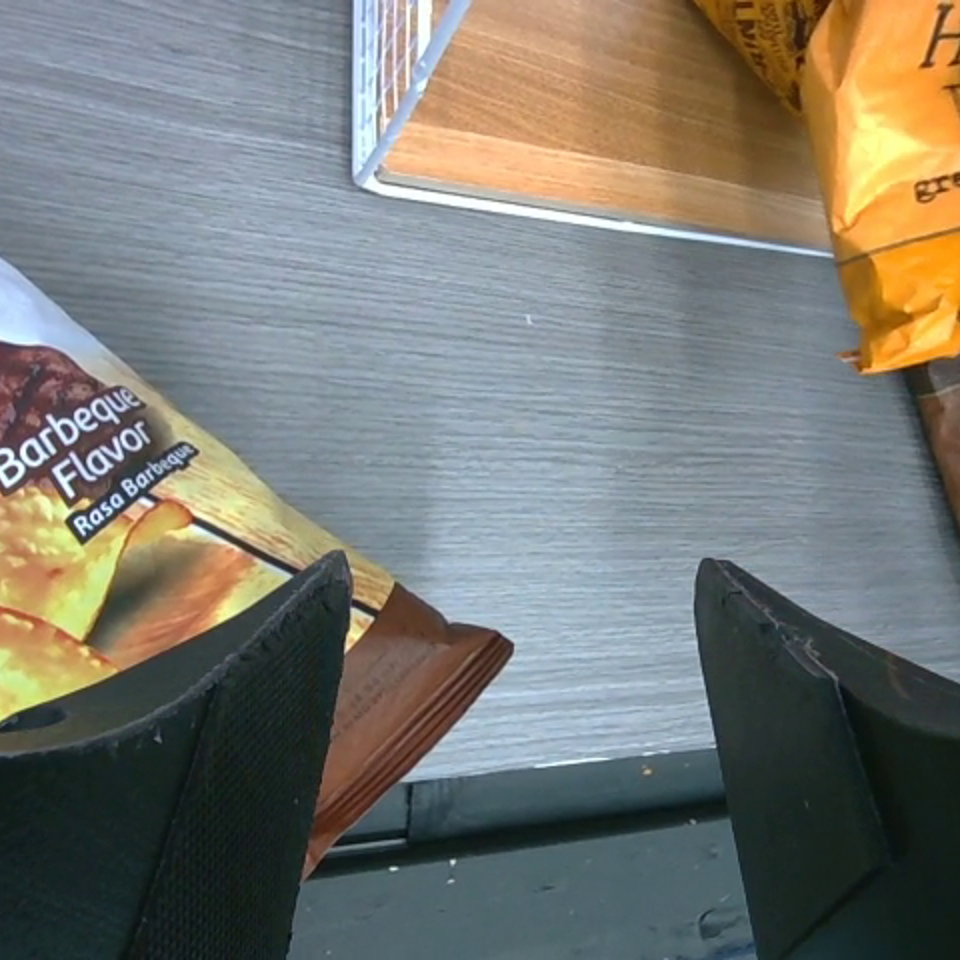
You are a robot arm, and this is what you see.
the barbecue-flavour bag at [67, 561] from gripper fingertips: 0.10 metres.
